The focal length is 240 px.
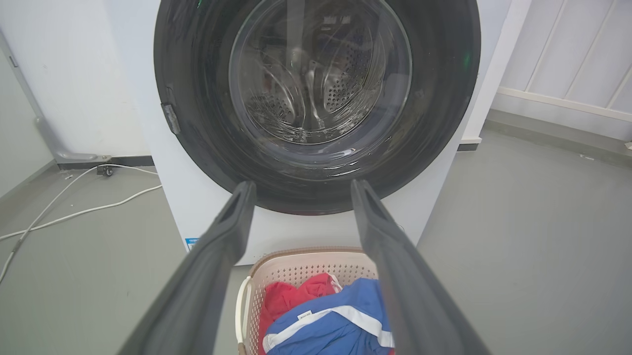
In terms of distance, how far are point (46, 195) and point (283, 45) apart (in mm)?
1132

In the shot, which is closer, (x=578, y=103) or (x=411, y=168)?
(x=411, y=168)

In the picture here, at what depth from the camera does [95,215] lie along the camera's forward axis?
0.807 meters

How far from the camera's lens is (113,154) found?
1012 mm

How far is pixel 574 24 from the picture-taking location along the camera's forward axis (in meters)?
1.175

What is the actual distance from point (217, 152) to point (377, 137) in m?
0.298

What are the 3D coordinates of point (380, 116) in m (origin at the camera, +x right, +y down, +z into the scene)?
(0.131, -0.106, 0.474)

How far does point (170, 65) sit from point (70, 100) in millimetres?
906

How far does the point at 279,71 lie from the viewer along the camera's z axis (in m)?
0.420

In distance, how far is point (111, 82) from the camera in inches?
33.87

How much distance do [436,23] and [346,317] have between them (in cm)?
49.7

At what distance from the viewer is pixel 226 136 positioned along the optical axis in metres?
0.410

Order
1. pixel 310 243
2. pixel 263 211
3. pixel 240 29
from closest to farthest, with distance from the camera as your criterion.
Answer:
pixel 240 29
pixel 263 211
pixel 310 243

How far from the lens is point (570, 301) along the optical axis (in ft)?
1.918

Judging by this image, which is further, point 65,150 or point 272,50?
point 65,150

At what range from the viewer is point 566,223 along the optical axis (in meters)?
0.820

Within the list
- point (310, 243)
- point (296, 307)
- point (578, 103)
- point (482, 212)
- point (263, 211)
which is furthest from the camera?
point (578, 103)

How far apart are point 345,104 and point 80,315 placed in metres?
0.763

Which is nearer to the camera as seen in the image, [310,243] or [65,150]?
[310,243]

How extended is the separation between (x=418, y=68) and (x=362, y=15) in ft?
0.392

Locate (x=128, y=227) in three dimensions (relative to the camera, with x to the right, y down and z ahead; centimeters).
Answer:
(-60.0, 18.5, 76.8)

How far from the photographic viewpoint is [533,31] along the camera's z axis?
132.0cm

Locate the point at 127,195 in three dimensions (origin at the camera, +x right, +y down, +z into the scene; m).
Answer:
(-0.704, 0.098, 0.897)
